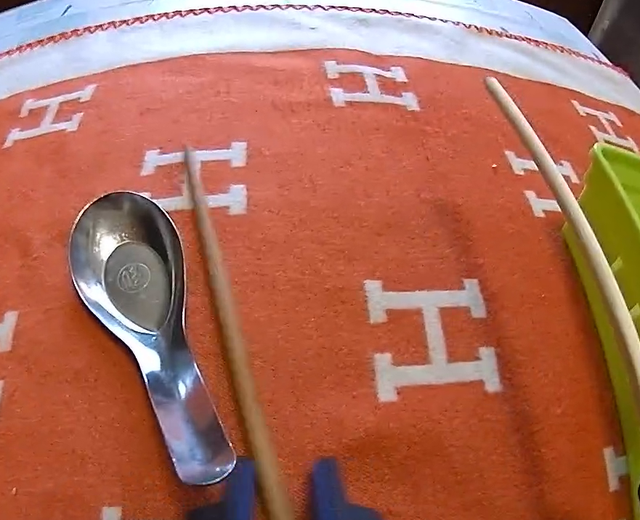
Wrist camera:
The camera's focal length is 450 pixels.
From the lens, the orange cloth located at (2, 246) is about 15.4 cm away.
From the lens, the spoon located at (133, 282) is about 14.4 cm away.
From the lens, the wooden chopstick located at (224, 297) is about 14.8 cm away.
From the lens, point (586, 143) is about 23.8 cm away.
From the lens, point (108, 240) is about 14.8 cm away.
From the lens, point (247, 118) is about 20.5 cm away.
